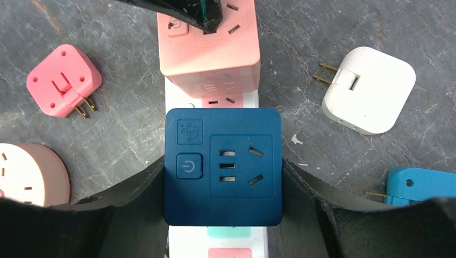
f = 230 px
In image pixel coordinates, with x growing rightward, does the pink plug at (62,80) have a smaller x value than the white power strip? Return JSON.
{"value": "yes"}
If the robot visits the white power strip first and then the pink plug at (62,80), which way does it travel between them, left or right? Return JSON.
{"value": "left"}
